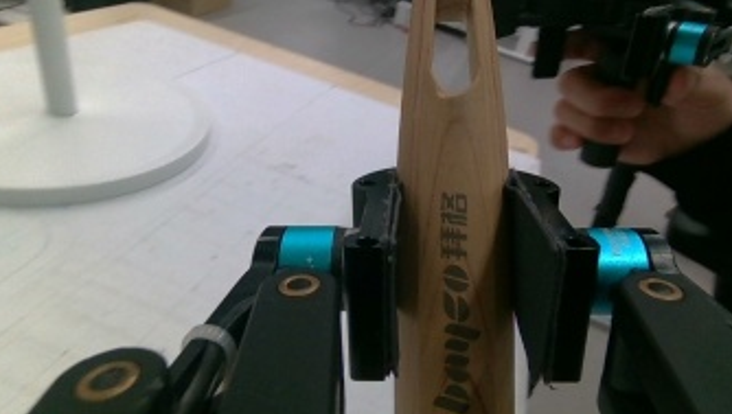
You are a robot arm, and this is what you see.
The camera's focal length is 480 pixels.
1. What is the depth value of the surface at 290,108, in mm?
I'd estimate 480 mm.
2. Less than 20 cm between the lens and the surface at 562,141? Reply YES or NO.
NO
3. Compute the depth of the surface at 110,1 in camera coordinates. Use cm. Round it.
Its depth is about 131 cm.
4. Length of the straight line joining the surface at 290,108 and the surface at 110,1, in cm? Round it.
Best guess: 112 cm.
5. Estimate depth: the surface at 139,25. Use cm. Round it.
That's 57 cm.
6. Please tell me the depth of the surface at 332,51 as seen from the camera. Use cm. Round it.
Roughly 253 cm.
